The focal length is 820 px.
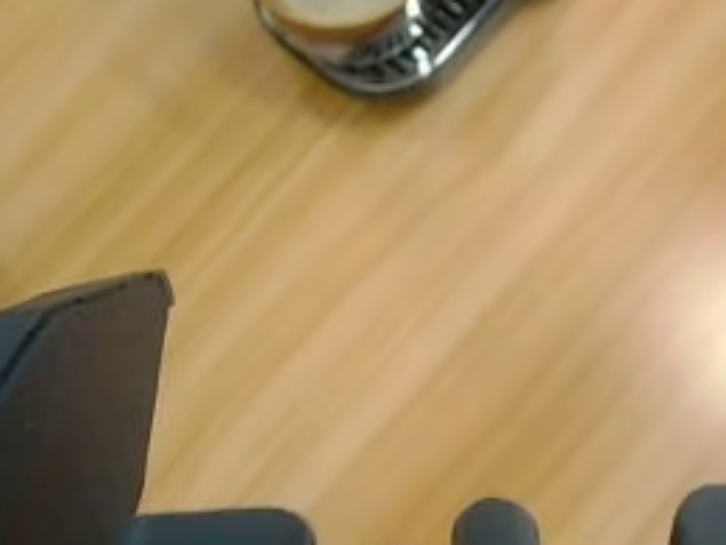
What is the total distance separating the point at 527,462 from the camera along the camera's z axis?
292 millimetres

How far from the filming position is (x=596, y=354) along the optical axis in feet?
0.975

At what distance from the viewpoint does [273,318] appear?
0.321 m

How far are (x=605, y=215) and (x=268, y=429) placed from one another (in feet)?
0.493

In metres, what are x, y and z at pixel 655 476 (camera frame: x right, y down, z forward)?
(0.105, 0.074, 0.283)

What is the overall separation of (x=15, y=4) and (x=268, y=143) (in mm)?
121

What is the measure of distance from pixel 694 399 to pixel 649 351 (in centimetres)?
2.4

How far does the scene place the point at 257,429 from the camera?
1.022 feet

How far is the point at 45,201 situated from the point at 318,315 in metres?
0.116

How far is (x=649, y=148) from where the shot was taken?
1.030 feet

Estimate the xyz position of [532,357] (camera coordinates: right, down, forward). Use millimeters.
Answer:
(63, 32, 301)

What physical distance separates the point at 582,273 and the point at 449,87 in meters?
0.092

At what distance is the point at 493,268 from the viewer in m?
0.312

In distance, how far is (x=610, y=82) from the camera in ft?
1.061

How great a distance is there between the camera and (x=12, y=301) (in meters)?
0.339

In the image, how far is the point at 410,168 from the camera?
1.074 ft

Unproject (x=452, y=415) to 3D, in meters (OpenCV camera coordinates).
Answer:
(0.032, 0.053, 0.301)
